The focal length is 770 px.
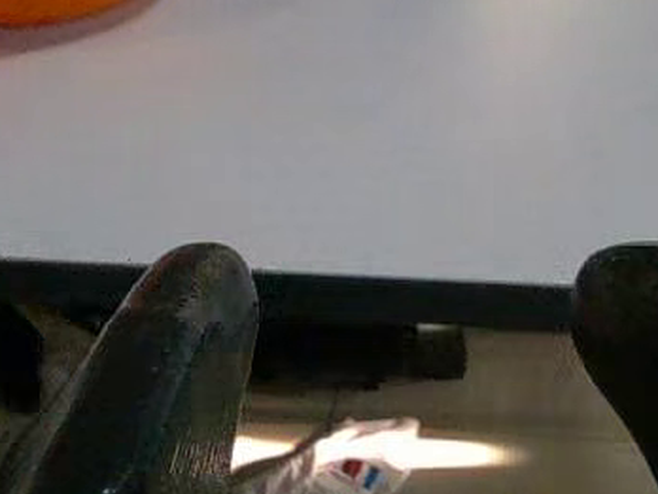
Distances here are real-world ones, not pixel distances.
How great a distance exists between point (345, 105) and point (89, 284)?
0.390ft

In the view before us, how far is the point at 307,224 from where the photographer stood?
22.4 cm

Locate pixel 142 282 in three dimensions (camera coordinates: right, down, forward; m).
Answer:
(-0.020, 0.004, 0.086)

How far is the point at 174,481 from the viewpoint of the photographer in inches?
2.64

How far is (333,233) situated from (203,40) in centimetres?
16.7

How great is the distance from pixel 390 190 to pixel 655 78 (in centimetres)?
13.0

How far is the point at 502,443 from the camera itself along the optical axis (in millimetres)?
970

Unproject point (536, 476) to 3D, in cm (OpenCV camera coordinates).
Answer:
(25.3, 27.9, 92.7)

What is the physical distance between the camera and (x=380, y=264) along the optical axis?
20.6 cm

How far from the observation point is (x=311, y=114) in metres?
0.28

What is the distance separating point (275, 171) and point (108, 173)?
5.5 centimetres

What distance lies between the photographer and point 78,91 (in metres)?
0.31

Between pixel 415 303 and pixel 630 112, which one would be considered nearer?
pixel 415 303

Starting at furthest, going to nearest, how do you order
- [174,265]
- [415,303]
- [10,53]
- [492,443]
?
[492,443] > [10,53] > [415,303] > [174,265]

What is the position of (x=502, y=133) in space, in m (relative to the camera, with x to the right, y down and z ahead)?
(0.060, -0.039, 0.260)

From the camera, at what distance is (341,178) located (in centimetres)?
24.4

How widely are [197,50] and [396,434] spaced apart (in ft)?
2.42

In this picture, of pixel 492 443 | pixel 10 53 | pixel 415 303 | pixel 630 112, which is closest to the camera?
pixel 415 303

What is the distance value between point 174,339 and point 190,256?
0.02m

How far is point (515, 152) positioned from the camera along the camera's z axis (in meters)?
0.25

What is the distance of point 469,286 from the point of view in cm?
19.9

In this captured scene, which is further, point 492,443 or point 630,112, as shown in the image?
point 492,443

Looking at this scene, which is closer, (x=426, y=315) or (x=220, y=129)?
(x=426, y=315)
